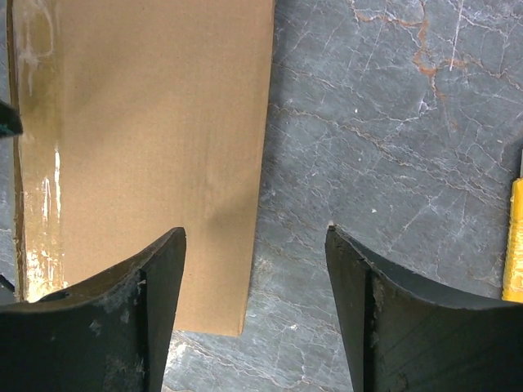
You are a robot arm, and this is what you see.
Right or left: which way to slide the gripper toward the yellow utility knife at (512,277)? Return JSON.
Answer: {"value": "right"}
